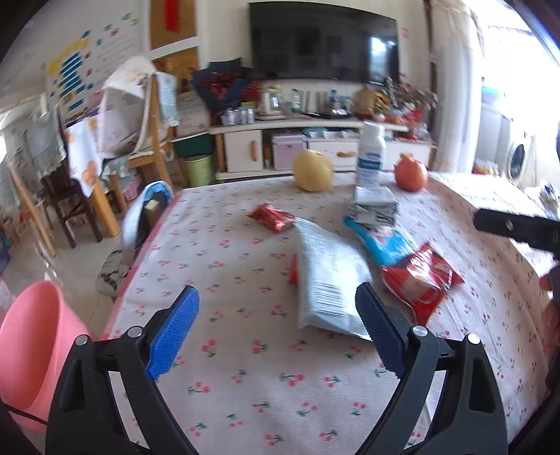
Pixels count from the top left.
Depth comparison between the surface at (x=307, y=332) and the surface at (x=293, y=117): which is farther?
surface at (x=293, y=117)
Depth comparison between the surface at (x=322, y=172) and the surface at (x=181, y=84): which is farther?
surface at (x=181, y=84)
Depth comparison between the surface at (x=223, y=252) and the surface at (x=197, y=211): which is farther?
surface at (x=197, y=211)
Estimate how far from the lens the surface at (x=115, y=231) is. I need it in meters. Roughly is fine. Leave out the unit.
1.12
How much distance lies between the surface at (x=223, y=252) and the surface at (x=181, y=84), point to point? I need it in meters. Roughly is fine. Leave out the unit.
1.66
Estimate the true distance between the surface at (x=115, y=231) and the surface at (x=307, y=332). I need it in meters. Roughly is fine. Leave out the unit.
1.44
